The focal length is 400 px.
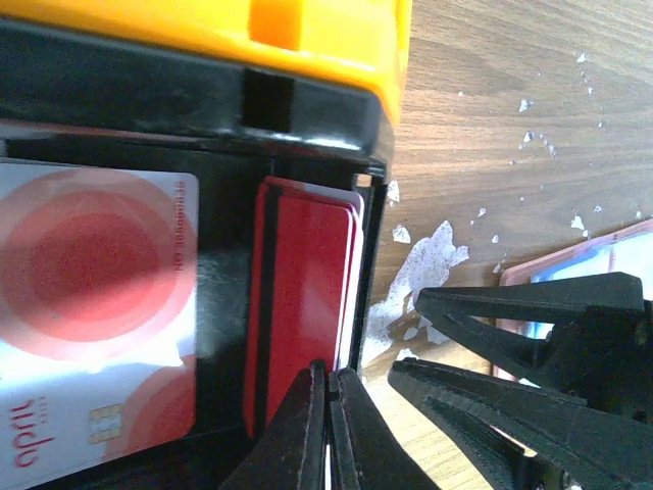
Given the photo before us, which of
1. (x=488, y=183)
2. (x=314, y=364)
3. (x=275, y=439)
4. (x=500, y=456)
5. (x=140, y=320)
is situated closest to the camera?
(x=275, y=439)

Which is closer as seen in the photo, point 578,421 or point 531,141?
point 578,421

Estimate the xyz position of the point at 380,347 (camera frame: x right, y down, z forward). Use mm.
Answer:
(24, 43, 176)

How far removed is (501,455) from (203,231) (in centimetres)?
13.5

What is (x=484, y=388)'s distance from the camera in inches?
5.16

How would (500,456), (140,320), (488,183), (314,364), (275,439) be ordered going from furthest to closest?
(488,183) → (500,456) → (140,320) → (314,364) → (275,439)

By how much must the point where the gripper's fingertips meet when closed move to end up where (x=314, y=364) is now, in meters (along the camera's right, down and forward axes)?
(-0.003, -0.007, 0.000)

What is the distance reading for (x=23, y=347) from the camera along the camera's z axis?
0.103 m

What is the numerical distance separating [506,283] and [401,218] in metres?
0.076

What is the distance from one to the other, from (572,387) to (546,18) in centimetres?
16.4

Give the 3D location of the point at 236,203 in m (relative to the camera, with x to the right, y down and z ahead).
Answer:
(-0.028, -0.014, 0.126)

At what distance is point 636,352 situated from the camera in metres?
0.136

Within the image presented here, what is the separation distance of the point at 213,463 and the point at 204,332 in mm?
46

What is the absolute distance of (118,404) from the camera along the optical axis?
4.77 inches

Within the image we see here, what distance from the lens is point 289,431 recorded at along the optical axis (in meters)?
0.064

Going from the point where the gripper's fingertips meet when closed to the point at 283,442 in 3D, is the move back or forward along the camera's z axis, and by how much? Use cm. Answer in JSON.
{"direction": "back", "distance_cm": 3.5}

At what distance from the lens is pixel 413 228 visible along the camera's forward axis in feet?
0.556

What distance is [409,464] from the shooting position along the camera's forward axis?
2.15 inches

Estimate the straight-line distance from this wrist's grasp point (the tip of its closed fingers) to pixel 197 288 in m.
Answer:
0.056

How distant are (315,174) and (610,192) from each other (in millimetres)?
212

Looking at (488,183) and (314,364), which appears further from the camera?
(488,183)

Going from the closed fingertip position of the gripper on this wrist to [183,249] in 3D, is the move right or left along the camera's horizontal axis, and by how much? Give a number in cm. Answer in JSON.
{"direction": "left", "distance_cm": 4.3}

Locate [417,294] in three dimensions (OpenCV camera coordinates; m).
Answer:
(0.042, 0.020, 0.180)

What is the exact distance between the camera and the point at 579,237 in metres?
0.230

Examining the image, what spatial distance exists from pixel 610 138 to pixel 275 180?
20.7cm

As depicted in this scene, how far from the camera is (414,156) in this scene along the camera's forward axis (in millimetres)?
161
